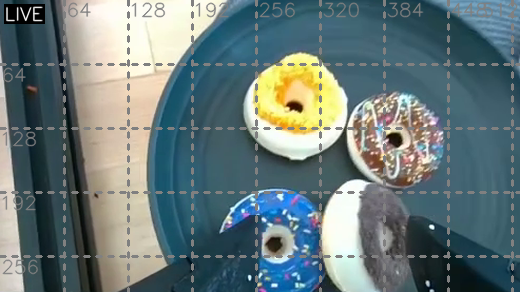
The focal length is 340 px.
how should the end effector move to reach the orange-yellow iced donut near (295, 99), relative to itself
0.9 cm left, 3.2 cm up, 6.7 cm forward.
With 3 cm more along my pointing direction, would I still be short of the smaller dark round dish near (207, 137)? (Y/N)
Y.
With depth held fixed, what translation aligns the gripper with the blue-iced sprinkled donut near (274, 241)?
1.8 cm left, 1.7 cm down.
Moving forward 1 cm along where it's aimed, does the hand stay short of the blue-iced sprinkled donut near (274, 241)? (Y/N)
Y.
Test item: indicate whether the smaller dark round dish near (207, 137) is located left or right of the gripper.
Left.
